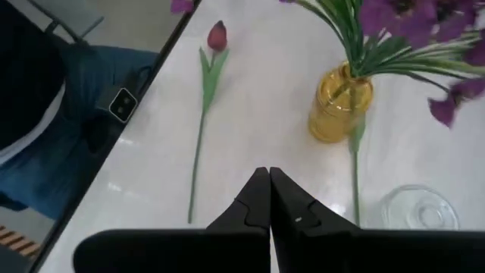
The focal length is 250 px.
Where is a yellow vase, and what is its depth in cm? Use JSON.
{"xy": [344, 91], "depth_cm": 27.7}
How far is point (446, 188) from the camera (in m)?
0.325
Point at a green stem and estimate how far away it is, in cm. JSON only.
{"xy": [202, 116], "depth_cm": 39.1}
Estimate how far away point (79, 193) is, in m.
0.357
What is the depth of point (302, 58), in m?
0.424
